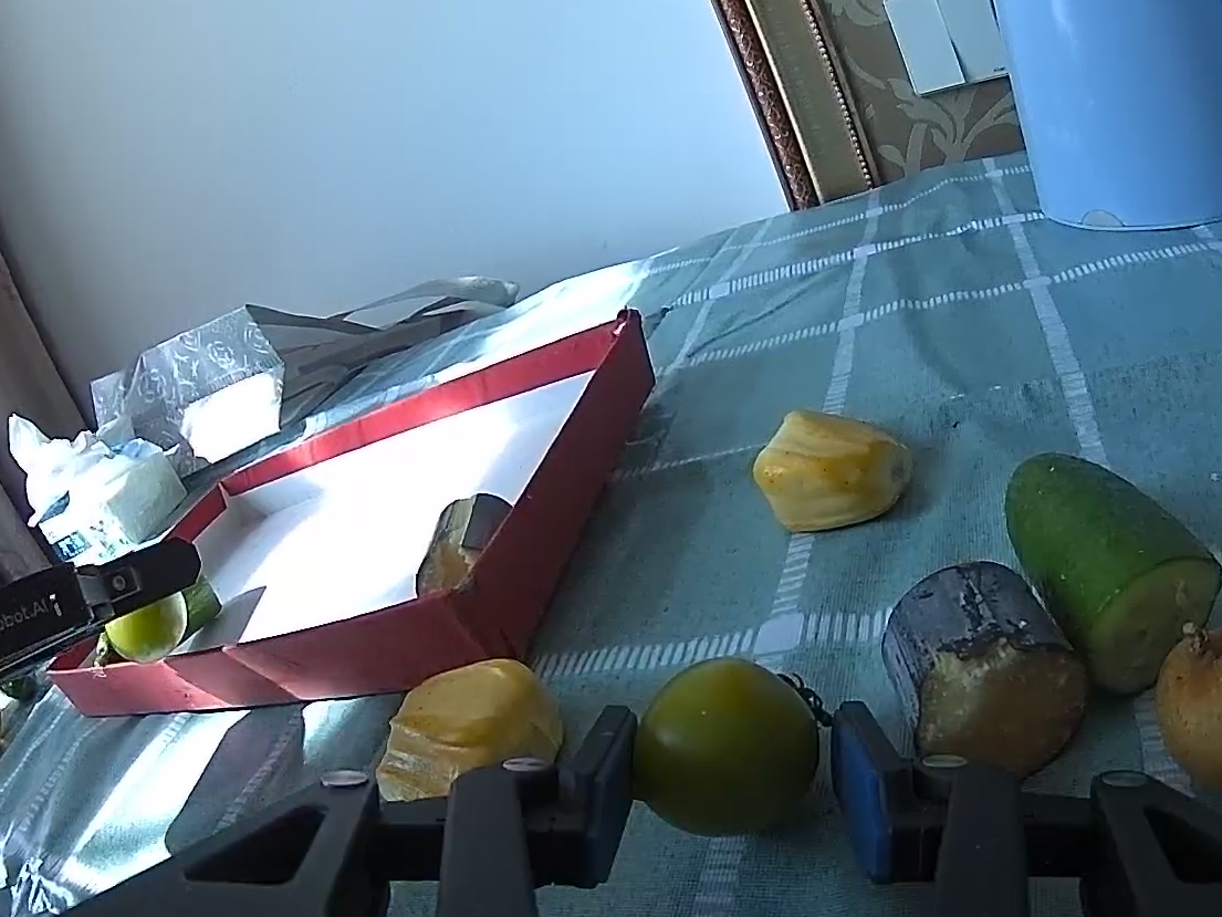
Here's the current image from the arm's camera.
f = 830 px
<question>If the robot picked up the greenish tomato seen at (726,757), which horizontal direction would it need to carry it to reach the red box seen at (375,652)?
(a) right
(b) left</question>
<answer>(b)</answer>
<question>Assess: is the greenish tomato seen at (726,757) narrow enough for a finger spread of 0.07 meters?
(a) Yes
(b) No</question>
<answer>(a)</answer>
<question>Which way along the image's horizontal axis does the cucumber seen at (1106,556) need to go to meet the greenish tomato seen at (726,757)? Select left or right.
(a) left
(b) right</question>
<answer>(a)</answer>
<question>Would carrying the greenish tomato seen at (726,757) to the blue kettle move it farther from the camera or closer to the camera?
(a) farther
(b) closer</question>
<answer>(a)</answer>
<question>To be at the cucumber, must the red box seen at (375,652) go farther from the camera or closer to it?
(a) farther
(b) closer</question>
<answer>(b)</answer>
